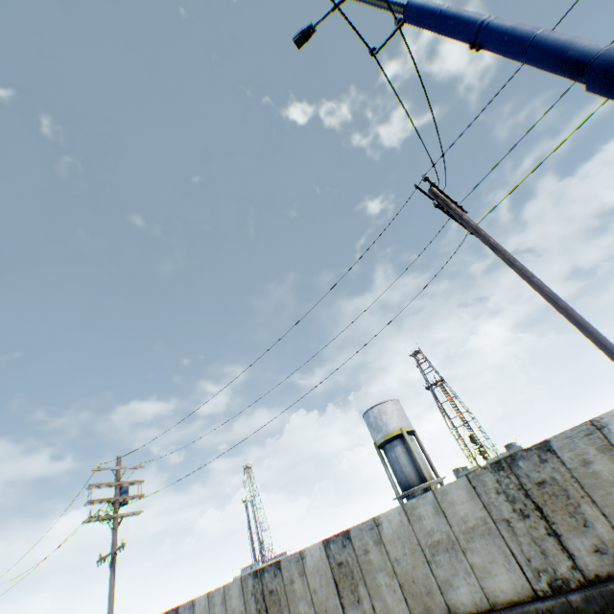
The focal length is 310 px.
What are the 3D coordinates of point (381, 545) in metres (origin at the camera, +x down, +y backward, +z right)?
(8.11, -10.44, 2.53)

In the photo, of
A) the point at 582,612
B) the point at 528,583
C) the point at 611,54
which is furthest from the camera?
the point at 528,583

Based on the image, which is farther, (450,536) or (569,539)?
(450,536)

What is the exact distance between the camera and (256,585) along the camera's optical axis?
12.9 m

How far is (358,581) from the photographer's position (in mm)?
10516

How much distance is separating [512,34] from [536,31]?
0.20m

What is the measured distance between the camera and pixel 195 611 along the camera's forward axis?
14.4 metres

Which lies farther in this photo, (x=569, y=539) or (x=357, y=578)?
(x=357, y=578)

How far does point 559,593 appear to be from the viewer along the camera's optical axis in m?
7.61

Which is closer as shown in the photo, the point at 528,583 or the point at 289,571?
the point at 528,583

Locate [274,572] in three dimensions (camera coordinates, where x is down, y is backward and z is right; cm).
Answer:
(1085, -1256, -132)

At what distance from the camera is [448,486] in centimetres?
978

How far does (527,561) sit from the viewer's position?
814 cm

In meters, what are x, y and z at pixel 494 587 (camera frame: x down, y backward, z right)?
(7.65, -8.37, 5.11)

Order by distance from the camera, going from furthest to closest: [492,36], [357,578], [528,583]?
1. [357,578]
2. [528,583]
3. [492,36]

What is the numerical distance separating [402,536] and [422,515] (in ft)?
3.35

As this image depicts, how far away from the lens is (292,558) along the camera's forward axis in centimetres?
1229

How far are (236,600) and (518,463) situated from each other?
13.0 meters

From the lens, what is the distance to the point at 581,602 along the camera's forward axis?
732cm

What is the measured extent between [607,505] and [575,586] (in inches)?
83.7

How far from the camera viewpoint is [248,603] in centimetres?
1283

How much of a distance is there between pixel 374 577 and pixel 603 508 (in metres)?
7.01

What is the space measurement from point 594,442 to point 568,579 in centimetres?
340
